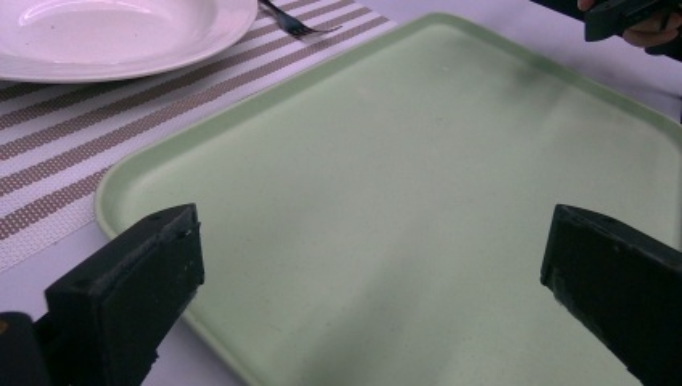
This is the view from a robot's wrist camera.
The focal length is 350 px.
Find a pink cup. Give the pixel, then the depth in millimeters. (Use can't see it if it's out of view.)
can't see it
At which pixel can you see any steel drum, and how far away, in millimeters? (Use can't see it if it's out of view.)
can't see it
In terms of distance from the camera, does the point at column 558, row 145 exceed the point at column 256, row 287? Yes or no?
yes
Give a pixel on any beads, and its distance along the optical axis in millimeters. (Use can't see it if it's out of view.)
can't see it
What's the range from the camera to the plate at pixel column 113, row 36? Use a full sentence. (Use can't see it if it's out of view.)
Measured from the camera, the plate at pixel column 113, row 36 is 245 mm away.
